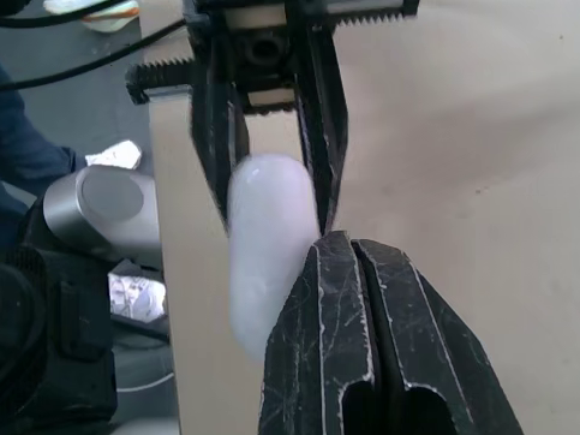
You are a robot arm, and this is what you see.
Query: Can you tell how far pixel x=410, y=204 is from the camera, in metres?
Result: Approximately 0.220 m.
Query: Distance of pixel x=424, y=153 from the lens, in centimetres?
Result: Looks like 22.9 cm.
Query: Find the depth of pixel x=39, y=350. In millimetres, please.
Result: Roughly 336 mm from the viewpoint.
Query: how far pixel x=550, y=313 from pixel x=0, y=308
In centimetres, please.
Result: I'd say 31.1 cm.
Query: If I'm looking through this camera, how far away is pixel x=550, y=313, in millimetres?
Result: Depth: 182 mm.
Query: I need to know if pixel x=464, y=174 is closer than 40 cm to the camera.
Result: Yep
